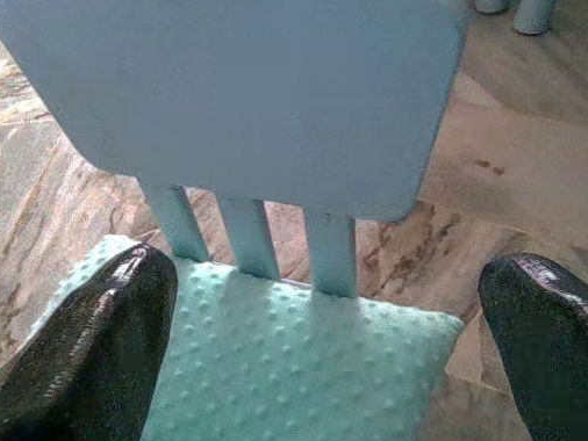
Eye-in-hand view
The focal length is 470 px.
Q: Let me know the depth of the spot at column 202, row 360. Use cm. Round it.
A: 43 cm
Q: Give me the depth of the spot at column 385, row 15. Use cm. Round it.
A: 26 cm
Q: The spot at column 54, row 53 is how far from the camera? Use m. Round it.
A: 0.39 m
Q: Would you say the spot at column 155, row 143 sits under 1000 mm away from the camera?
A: yes
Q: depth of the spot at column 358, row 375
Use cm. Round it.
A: 41 cm
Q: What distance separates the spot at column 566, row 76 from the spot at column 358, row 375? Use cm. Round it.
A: 106 cm
